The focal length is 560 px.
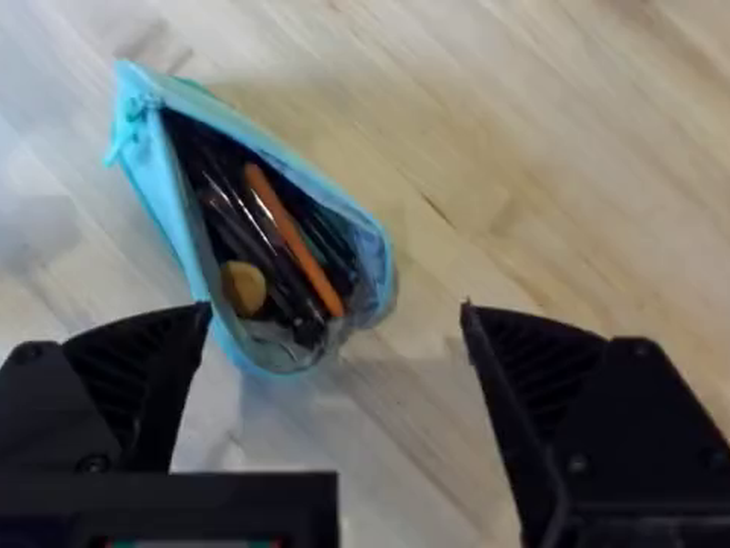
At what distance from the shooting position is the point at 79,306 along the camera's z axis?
37.9cm

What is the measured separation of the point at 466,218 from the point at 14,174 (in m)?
0.328

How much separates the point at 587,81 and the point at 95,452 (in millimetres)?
415

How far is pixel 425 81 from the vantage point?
0.411 metres

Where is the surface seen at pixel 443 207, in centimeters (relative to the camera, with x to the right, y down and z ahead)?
(5.5, -4.7, 39.8)

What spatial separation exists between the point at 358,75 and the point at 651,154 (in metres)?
0.219

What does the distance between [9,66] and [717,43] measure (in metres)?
0.528

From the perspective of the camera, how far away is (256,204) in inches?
13.84

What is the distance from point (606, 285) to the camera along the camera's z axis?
395 mm

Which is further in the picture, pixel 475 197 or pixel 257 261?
pixel 475 197

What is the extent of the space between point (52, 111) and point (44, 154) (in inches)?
1.31

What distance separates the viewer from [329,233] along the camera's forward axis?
0.355 m

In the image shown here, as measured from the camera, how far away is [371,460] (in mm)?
373

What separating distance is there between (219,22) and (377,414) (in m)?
0.311

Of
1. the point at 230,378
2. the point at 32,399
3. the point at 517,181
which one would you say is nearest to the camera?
the point at 32,399

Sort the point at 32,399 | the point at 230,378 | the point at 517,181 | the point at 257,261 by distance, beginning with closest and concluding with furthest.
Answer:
the point at 32,399
the point at 257,261
the point at 230,378
the point at 517,181

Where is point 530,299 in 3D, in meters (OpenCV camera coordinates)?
(0.113, 0.017, 0.392)

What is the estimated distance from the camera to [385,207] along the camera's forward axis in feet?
1.301

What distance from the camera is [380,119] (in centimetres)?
40.6

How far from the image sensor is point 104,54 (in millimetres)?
405

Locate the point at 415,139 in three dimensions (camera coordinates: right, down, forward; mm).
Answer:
(36, -98, 405)

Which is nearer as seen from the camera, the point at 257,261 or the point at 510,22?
the point at 257,261

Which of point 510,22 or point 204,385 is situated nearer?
point 204,385
